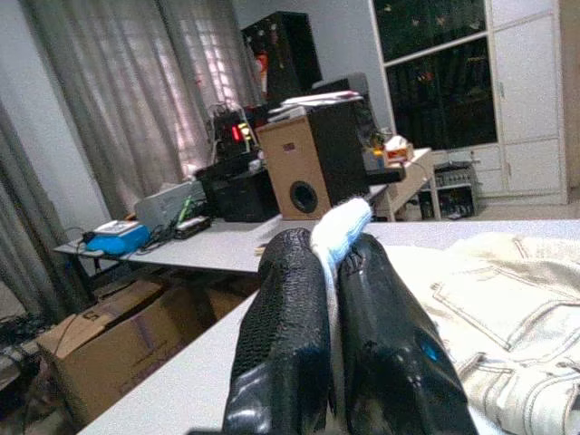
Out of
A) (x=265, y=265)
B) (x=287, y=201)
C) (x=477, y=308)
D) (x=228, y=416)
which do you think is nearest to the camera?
(x=228, y=416)

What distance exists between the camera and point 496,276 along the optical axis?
1.939ft

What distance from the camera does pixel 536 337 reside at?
1.514 feet

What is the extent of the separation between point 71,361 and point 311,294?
4.377 ft

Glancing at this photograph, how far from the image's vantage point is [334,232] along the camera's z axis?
0.082 meters

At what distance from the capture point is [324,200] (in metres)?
1.155

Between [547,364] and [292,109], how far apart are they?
3.057 feet

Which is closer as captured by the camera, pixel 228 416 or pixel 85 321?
pixel 228 416

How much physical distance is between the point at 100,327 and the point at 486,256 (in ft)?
3.887

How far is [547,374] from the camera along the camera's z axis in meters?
0.386

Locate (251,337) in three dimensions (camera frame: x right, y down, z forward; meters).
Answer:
(-0.007, 0.020, 0.062)

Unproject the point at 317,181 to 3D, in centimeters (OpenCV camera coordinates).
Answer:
(7.5, -11.1, 114.8)

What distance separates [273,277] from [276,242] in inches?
0.50

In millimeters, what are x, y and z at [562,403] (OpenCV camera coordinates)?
(251, 174, 339)

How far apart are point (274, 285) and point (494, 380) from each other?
1.412 ft

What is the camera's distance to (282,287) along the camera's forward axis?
6.7 cm

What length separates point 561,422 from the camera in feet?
1.077

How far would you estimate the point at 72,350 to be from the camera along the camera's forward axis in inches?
44.28

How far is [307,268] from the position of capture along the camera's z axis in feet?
0.234

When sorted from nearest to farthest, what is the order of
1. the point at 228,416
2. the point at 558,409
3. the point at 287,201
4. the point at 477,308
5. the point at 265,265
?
the point at 228,416
the point at 265,265
the point at 558,409
the point at 477,308
the point at 287,201

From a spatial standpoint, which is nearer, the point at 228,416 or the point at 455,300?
the point at 228,416

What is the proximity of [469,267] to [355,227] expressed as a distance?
0.621m
